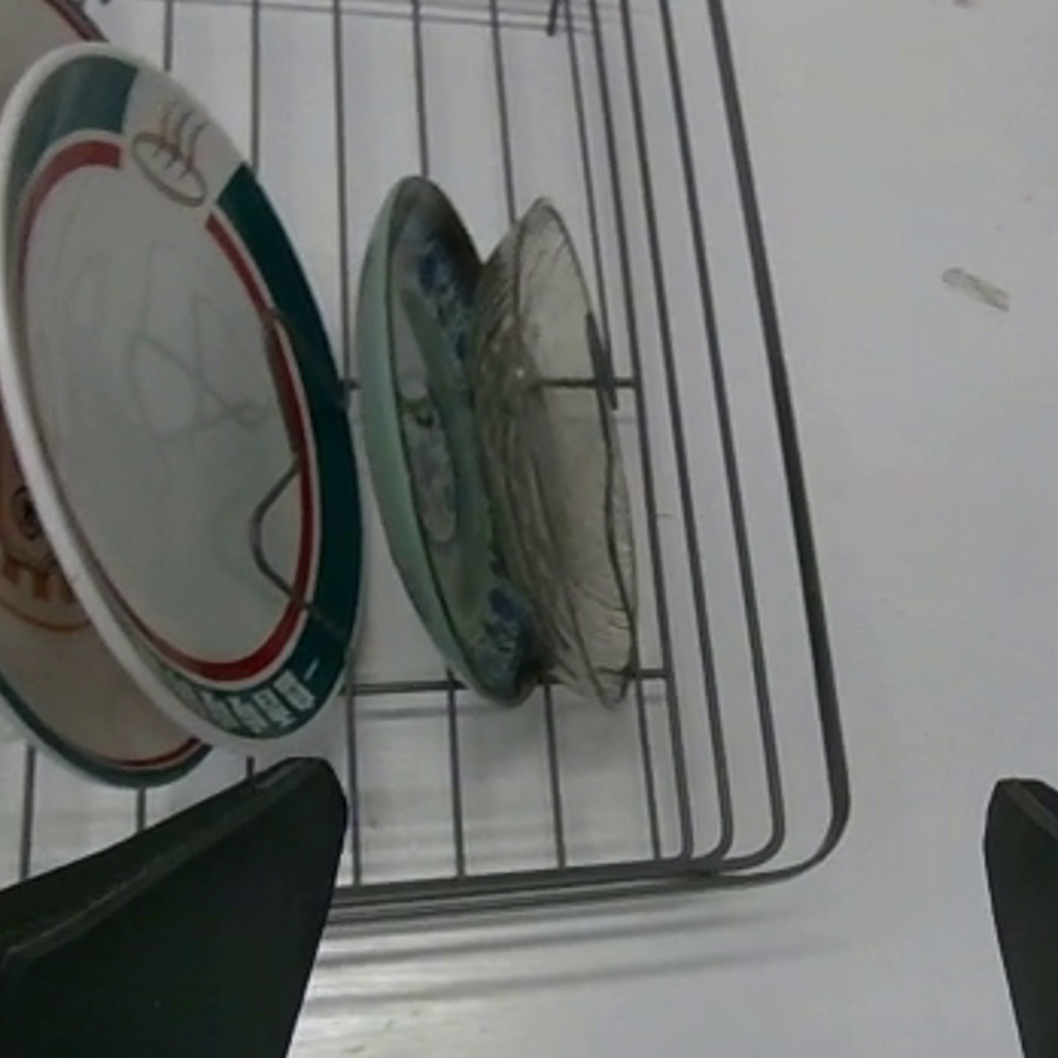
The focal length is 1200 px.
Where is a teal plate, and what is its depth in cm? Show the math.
Location: (418, 275)
Endpoints: (396, 185), (473, 684)
Apparent size = √((473 − 396)² + (684 − 185)²) = 505 px
Actual size ≈ 13.0 cm
Distance from the camera = focal length × actual size ÷ apparent size = 1200 × 13.0 ÷ 505 = 30.9 cm
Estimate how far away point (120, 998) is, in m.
0.095
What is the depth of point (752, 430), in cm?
45.9
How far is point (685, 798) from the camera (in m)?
0.404
